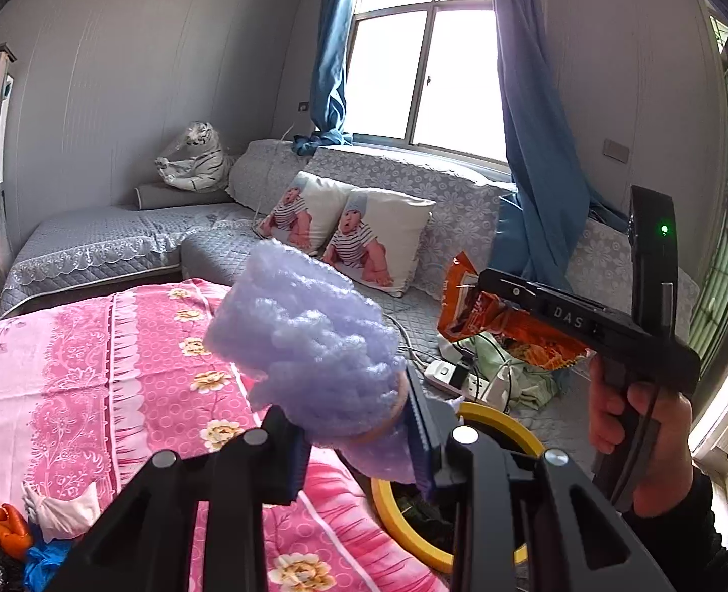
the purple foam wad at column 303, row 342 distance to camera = 8.2 centimetres
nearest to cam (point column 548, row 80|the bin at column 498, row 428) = The bin at column 498, row 428
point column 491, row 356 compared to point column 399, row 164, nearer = Point column 491, row 356
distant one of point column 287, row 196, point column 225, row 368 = Point column 287, row 196
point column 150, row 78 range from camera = 136.4 centimetres
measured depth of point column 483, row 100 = 137.1 centimetres
